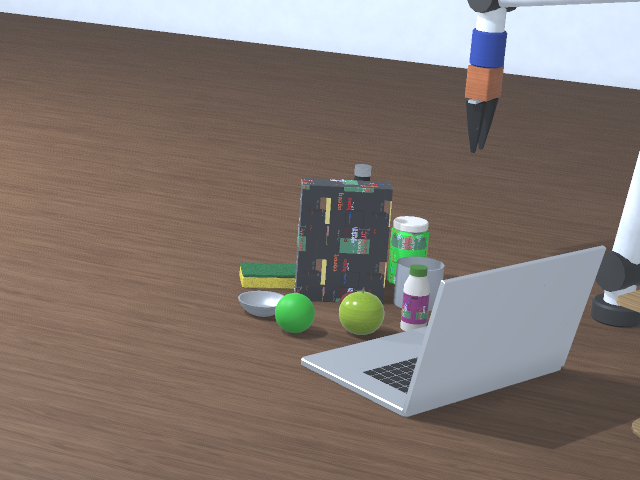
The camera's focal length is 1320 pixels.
**Question:** For the spot at (x=378, y=413) and the bowl at (x=260, y=302), whose distance to the camera is larger?
**Answer:** The bowl at (x=260, y=302)

**Question:** Which has the lower depth value, the spot at (x=184, y=194) or the ball at (x=294, y=313)?
**Answer:** The ball at (x=294, y=313)

**Question:** The bottle at (x=415, y=299) and the laptop at (x=473, y=336): which is further from the camera?
**Answer:** The bottle

